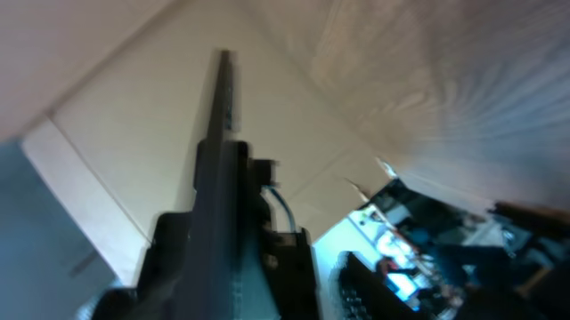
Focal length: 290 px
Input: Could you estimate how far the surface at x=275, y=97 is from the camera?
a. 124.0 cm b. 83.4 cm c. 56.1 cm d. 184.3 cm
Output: b.
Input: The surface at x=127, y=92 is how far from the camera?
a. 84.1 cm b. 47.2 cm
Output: a.
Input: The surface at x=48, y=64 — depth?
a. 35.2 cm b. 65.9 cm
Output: b.
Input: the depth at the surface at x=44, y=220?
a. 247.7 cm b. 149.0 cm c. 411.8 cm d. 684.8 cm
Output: a.
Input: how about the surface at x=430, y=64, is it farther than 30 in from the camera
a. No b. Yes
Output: a.
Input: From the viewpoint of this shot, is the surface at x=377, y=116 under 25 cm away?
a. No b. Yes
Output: a.
